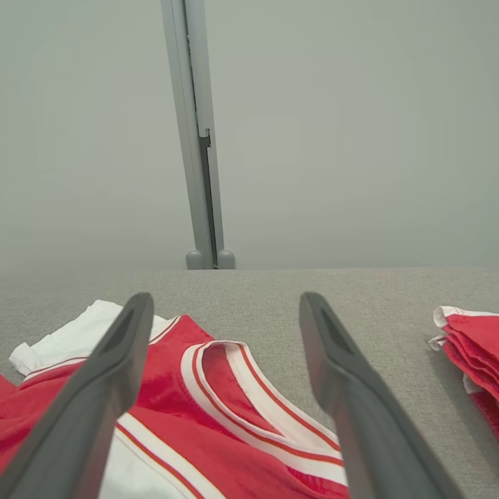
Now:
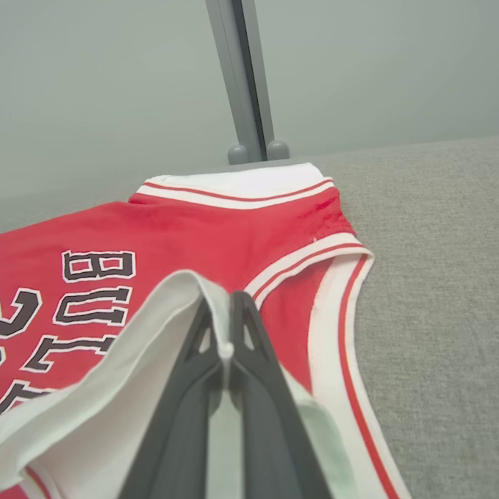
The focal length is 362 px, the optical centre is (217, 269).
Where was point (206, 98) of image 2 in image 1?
[173, 212]
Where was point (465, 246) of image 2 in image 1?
hidden
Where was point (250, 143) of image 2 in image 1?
[205, 251]
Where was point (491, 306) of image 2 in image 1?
hidden
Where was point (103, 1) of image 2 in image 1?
[104, 135]
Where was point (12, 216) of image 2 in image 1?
[15, 292]
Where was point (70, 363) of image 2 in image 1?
hidden
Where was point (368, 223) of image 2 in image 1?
[284, 318]
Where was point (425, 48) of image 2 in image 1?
[333, 200]
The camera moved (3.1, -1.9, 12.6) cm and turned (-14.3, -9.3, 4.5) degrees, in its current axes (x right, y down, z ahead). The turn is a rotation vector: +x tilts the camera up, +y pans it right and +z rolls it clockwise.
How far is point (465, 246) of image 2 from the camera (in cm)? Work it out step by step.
Same point in image 1: hidden, so can't triangulate
Depth ~ 20.5 cm
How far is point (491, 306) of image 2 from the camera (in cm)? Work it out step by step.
Same point in image 1: hidden, so can't triangulate
Depth ~ 17.3 cm
